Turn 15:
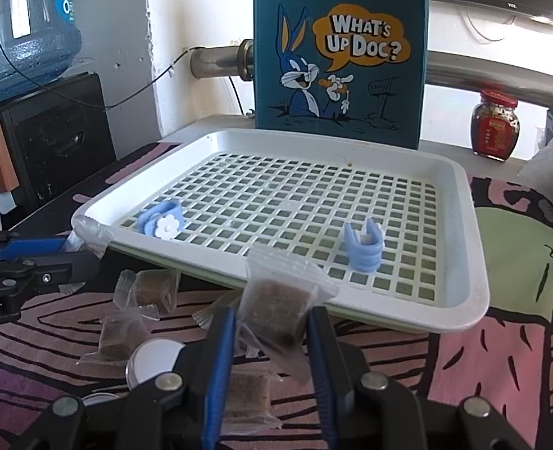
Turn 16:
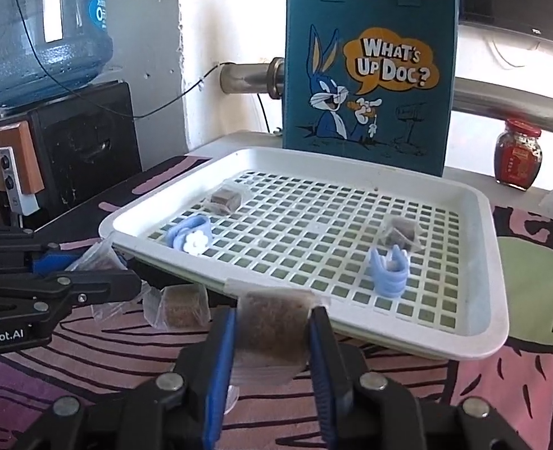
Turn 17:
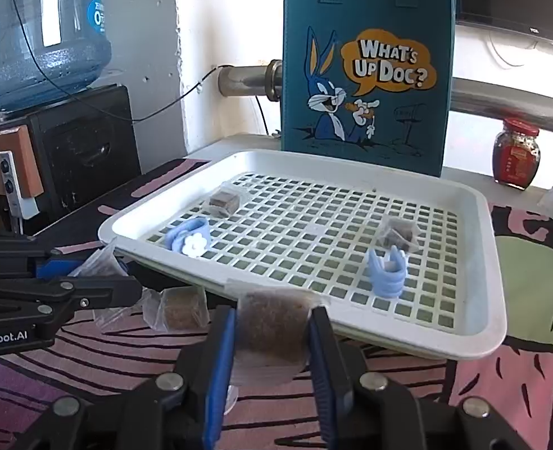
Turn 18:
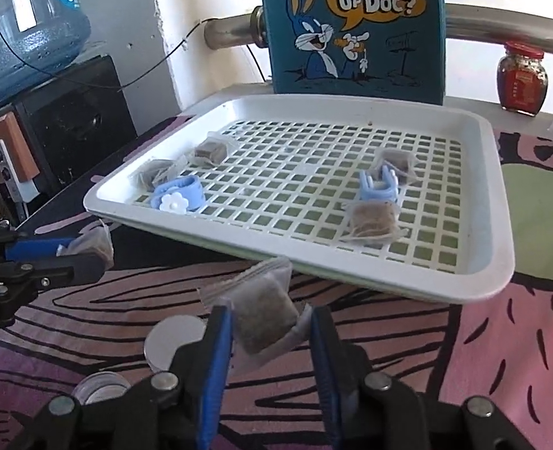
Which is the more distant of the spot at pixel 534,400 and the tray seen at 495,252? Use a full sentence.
In this photo, of the spot at pixel 534,400 and the tray seen at 495,252, the more distant one is the tray seen at 495,252.
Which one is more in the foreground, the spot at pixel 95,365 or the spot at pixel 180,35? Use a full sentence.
Between the spot at pixel 180,35 and the spot at pixel 95,365, the nearer to the camera turns out to be the spot at pixel 95,365.
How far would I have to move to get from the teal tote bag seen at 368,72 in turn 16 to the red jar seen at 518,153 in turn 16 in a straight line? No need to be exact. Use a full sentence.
Measured point to point, the teal tote bag seen at 368,72 in turn 16 and the red jar seen at 518,153 in turn 16 are 0.26m apart.
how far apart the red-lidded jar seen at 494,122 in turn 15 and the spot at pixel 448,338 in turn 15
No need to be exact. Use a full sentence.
From the red-lidded jar seen at 494,122 in turn 15 to the spot at pixel 448,338 in turn 15 it is 0.40m.
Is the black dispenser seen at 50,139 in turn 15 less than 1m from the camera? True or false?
True.
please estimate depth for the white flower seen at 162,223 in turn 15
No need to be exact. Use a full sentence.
The distance from the camera to the white flower seen at 162,223 in turn 15 comes out to 0.26m.
